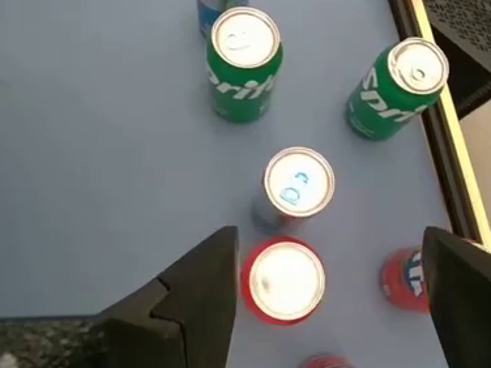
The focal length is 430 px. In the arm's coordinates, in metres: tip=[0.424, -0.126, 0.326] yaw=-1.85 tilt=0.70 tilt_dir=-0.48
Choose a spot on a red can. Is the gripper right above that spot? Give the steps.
Red can: pixel (284, 279)
Going straight down, the gripper lands at: (263, 290)
Error right in the image ≈ 0.015 m
Error up in the image ≈ 0.007 m
Image right, in the arm's axes = (cos(yaw), sin(yaw)) = (cos(-1.85), sin(-1.85)) = (-0.276, -0.961)
Image up, in the arm's axes = (-sin(yaw), cos(yaw)) = (0.961, -0.276)
Move = error right · image right + error up · image up = 0.015 · (-0.276, -0.961) + 0.007 · (0.961, -0.276) = (0.003, -0.016) m
New position = tip + move = (0.424, -0.126) + (0.003, -0.016) = (0.427, -0.142) m
Length of the move = √(0.003² + (-0.016)²) = 0.016 m
Lined up (within 0.02 m)? 0.016 < 0.02, so yes
